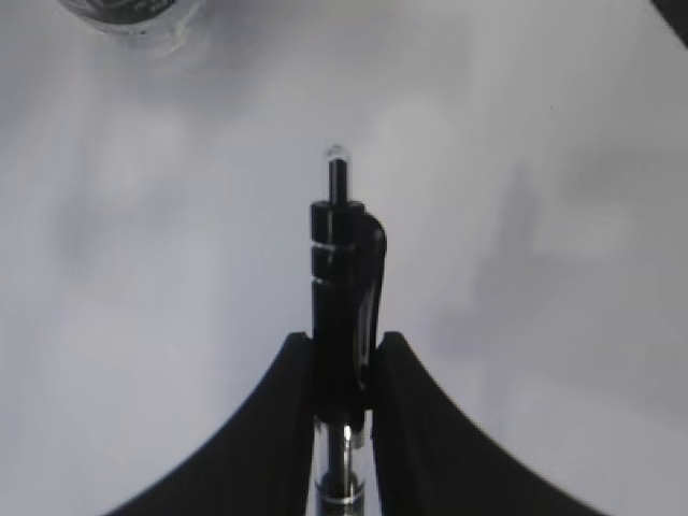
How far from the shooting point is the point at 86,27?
221 millimetres

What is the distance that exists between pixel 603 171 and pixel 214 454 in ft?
0.792

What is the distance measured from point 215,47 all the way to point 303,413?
184mm

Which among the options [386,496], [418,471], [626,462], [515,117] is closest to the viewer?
[418,471]

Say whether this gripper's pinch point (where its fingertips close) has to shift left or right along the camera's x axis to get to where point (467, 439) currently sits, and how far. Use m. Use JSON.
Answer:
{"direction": "right", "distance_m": 0.019}

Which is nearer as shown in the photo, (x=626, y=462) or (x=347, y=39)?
(x=347, y=39)

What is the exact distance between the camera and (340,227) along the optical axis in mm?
105

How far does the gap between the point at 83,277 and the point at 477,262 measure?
0.179m

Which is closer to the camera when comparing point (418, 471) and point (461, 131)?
point (418, 471)

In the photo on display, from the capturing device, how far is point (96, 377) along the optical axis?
9.28 inches

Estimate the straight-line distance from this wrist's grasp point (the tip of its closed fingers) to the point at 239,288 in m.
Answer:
0.128

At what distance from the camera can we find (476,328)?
256 mm

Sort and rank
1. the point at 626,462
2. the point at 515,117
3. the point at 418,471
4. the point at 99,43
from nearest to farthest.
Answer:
the point at 418,471, the point at 99,43, the point at 515,117, the point at 626,462

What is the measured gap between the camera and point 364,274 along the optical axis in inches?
4.27

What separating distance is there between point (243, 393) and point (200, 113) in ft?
0.420

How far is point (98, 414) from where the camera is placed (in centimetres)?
23.7

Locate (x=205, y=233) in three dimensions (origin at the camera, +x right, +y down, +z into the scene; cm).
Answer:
(-6.3, -0.1, 23.5)

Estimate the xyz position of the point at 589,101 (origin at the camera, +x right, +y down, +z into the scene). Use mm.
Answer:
(116, -64, 253)

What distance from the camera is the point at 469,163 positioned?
0.813ft

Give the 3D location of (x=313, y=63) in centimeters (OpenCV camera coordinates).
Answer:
(-1.4, -7.7, 23.4)

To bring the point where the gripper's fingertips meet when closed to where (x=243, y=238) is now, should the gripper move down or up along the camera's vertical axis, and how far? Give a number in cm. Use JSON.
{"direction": "up", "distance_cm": 2.5}

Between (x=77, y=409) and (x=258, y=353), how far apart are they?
3.23 inches

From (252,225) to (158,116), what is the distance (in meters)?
0.061

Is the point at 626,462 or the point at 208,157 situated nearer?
the point at 208,157

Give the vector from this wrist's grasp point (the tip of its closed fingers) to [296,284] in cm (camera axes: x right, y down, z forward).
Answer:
(-2.2, -0.4, 12.1)

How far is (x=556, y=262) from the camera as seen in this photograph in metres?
0.258

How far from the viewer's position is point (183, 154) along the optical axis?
0.758ft
